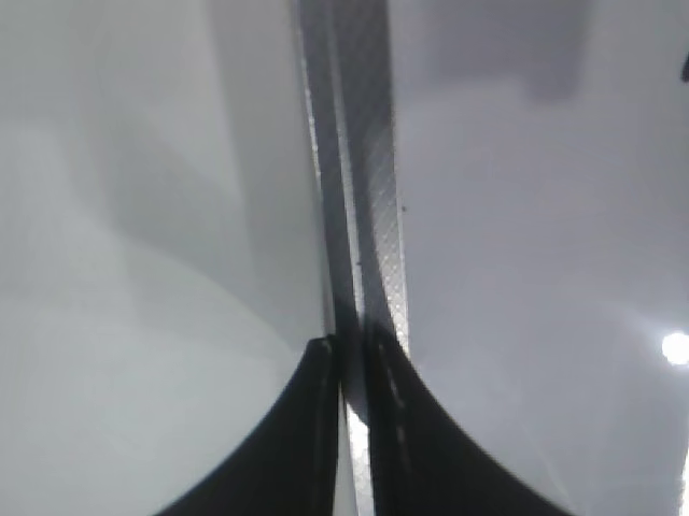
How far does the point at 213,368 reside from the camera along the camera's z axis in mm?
141

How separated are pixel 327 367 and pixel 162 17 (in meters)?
0.078

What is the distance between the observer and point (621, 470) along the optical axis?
0.507ft

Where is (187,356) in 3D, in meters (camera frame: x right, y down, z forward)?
(-0.042, 0.030, 0.139)

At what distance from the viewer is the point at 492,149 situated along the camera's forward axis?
11.9 cm

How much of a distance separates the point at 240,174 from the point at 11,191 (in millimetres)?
52

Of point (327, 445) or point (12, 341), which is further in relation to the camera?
point (12, 341)

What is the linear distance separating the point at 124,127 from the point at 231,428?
0.085 m

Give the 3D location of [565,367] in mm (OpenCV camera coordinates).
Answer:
(58, 33, 141)

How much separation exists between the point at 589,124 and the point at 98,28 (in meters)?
0.106

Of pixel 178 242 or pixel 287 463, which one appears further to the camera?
pixel 178 242

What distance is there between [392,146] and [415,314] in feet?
0.142

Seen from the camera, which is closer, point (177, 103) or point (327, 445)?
point (327, 445)

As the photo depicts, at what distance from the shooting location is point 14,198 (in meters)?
0.122

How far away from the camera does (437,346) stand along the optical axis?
0.136 m

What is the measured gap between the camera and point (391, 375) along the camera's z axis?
9.7cm

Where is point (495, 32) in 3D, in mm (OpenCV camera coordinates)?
(30, -43, 108)

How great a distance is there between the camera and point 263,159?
119 mm

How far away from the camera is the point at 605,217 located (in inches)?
4.97

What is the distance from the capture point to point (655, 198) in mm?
123

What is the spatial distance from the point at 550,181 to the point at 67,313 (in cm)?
12.2
